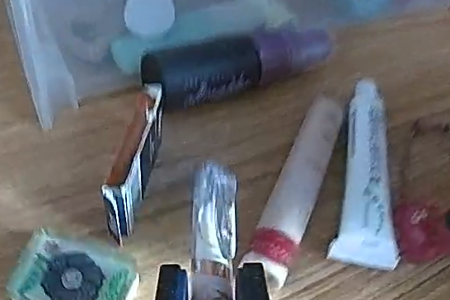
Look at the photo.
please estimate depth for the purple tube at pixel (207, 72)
19.0 centimeters.
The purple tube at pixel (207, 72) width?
2.2 centimeters.
